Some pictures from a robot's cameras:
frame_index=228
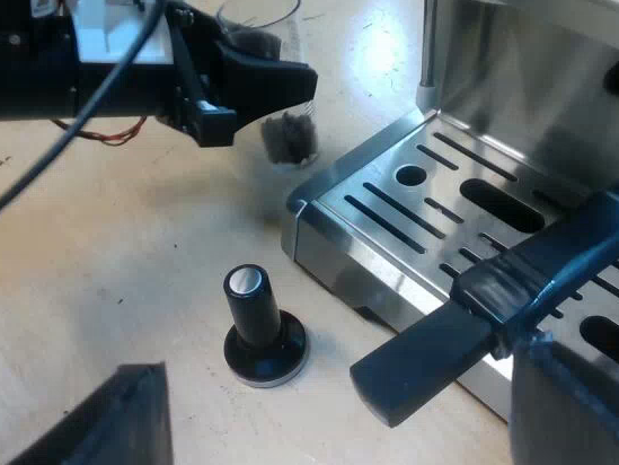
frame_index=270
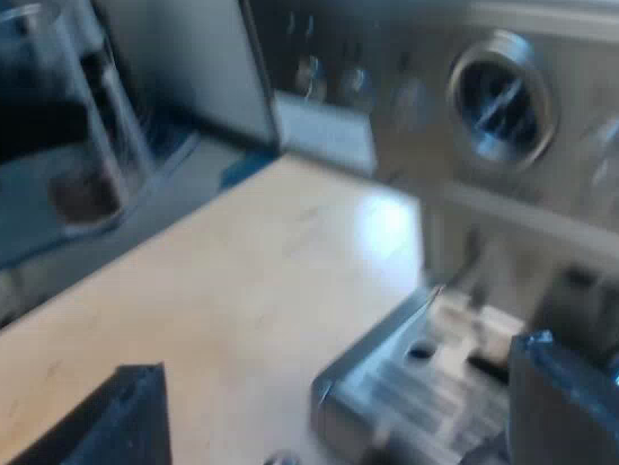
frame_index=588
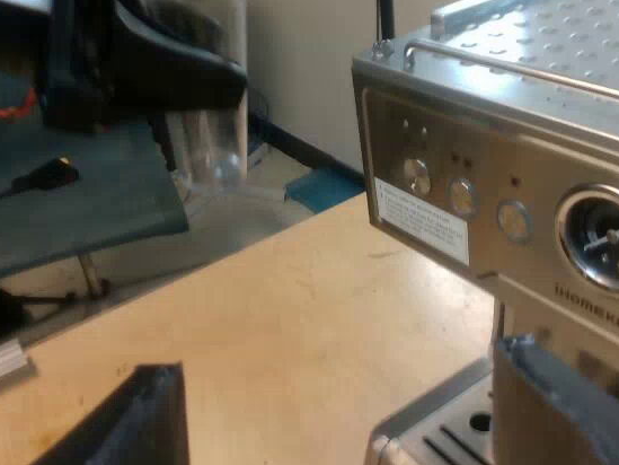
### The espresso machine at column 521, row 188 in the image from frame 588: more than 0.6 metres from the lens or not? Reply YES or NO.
NO

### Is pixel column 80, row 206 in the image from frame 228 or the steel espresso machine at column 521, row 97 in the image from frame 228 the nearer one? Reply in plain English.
The steel espresso machine at column 521, row 97 in the image from frame 228 is the nearer one.

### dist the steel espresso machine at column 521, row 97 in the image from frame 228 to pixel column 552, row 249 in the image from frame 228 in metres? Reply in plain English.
Roughly 0.182 metres.

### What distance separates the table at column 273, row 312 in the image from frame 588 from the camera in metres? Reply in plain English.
0.701 metres.

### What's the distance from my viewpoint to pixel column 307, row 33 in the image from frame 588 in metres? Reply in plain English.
2.188 metres from the camera.

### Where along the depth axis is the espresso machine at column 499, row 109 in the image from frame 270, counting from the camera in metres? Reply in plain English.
Depth: 0.245 metres.

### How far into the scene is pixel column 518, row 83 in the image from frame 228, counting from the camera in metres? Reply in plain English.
Around 0.395 metres.

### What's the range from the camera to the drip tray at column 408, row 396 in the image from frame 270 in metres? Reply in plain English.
The depth is 0.445 metres.

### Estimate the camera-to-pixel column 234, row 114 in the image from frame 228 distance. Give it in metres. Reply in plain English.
Around 0.375 metres.

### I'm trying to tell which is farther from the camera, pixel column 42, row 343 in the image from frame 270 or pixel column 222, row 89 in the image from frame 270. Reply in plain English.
That's pixel column 222, row 89 in the image from frame 270.

